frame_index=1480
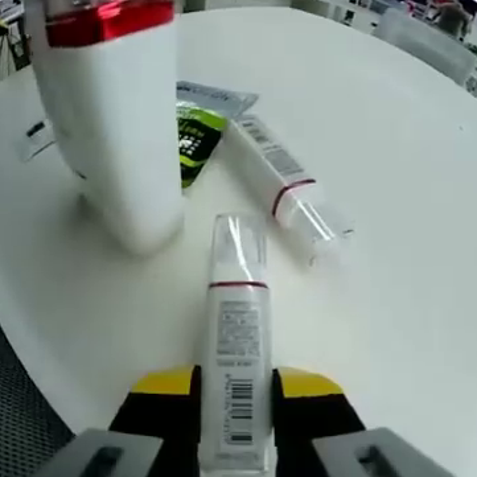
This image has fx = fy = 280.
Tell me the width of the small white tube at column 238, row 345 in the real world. 0.027m.
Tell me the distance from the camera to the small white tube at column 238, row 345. 0.102m.
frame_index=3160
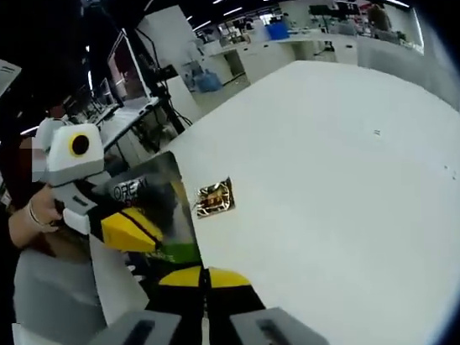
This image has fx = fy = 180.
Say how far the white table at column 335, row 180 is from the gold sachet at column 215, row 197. 0.192m.
